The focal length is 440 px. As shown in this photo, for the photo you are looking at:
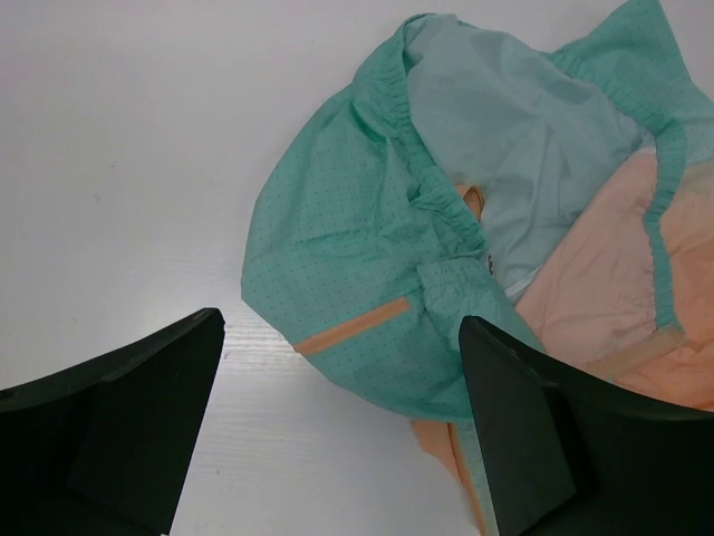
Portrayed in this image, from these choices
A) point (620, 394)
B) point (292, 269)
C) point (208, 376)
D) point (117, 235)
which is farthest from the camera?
point (117, 235)

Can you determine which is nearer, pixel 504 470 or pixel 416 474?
pixel 504 470

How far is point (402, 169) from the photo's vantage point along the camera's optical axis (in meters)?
0.378

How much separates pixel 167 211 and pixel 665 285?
0.462 meters

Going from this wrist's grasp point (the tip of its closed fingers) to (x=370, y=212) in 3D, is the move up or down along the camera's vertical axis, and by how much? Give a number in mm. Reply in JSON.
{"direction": "up", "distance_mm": 66}

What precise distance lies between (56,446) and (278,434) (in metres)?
0.328

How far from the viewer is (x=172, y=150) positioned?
41.8 centimetres

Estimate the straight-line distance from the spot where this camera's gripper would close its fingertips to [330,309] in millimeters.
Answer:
189

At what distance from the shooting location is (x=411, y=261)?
354 millimetres

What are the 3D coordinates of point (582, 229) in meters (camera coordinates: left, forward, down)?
(-0.192, 0.370, -0.036)

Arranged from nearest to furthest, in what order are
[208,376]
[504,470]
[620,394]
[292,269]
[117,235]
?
[620,394] → [504,470] → [208,376] → [292,269] → [117,235]

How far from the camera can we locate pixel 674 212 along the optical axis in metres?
0.395

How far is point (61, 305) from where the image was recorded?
15.37 inches

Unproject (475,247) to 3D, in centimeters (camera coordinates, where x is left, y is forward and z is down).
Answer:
(-10.1, 37.5, -2.1)

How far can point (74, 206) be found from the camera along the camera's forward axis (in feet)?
1.334

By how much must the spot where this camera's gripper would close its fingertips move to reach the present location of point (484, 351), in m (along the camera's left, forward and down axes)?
(-0.041, -0.031, 0.005)

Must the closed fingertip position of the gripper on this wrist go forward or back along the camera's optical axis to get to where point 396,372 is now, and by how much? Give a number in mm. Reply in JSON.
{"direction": "forward", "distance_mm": 187}

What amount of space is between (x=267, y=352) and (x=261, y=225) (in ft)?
0.368

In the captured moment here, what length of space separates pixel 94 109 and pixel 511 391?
0.474 metres

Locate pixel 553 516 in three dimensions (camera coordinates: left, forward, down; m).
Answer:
(-0.036, 0.080, 0.045)

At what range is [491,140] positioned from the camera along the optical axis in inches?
15.48

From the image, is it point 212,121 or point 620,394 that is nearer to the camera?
point 620,394

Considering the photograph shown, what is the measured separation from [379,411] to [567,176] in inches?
10.55

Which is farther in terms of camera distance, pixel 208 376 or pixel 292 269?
pixel 292 269

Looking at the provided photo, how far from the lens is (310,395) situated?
0.383 meters

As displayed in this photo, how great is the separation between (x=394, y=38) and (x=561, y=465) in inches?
15.96

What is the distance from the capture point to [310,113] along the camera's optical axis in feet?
1.403
